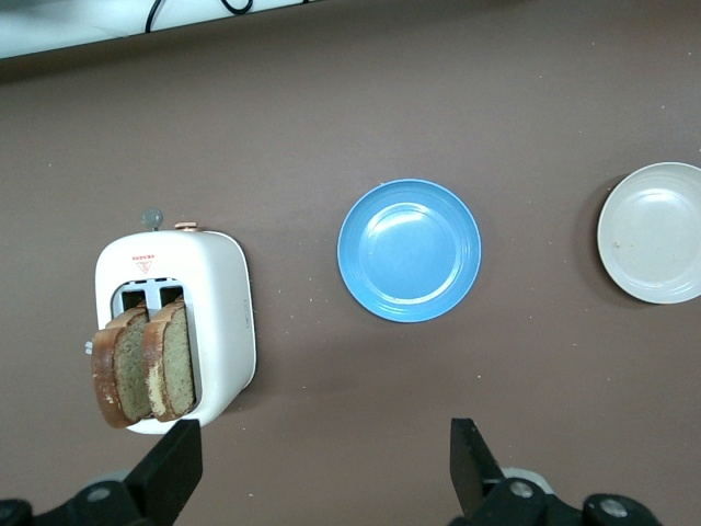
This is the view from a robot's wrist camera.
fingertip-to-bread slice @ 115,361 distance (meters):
0.304
